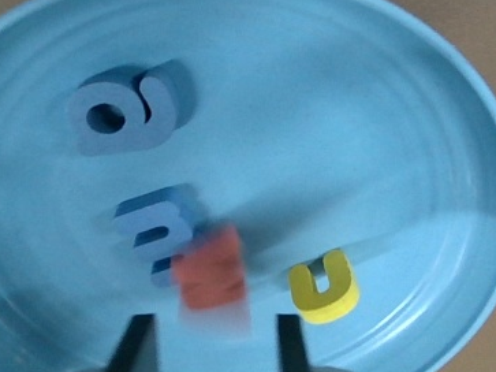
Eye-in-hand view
How much lateral travel brings the tool tip in line with the blue plate at (339, 130) in inches? Answer: 1.6 inches to the right
up or down, tool frame, gripper line to the blue plate at (339, 130), how far
Report lengths in inches. Answer: 2.5 inches up
By how much should the gripper move forward to bring its tips level with the blue plate at (339, 130) in inches? Answer: approx. 0.5 inches
